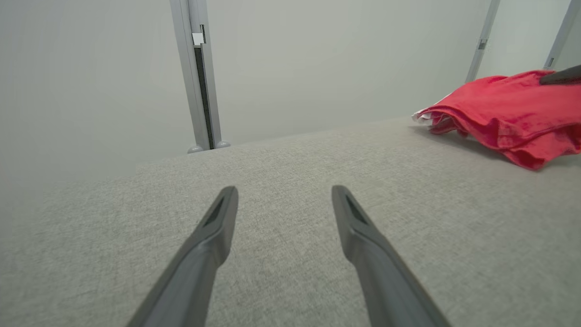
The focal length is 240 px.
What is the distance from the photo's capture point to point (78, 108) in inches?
17.57

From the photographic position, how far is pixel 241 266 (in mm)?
129

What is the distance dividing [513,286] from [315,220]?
116 mm

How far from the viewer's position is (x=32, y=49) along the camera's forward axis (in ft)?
1.247

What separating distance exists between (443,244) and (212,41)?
0.551 m

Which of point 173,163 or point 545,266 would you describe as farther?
point 173,163

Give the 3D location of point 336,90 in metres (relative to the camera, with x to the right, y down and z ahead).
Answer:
(0.135, -0.217, 0.710)

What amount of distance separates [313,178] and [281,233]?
7.6 cm

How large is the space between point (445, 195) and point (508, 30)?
0.997 m

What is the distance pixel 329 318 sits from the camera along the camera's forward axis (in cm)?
10.4

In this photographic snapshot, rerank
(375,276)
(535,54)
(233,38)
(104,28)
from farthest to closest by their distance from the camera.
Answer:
(535,54), (233,38), (104,28), (375,276)

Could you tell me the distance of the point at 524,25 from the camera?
75.1cm

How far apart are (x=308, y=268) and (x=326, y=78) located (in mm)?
633

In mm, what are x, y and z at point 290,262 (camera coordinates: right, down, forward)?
(0, 56, 132)

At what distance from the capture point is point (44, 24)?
37.7 cm

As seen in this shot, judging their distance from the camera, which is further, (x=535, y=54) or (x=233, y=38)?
(x=535, y=54)

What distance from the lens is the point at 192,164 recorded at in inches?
9.72

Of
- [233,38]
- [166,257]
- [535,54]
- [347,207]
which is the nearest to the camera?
[347,207]

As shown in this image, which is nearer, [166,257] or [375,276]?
[375,276]

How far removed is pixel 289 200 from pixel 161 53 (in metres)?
0.467

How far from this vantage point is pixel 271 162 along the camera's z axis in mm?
250

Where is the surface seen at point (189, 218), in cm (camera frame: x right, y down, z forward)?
(-7.2, 3.9, 16.5)

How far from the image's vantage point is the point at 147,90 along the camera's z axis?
0.493 meters
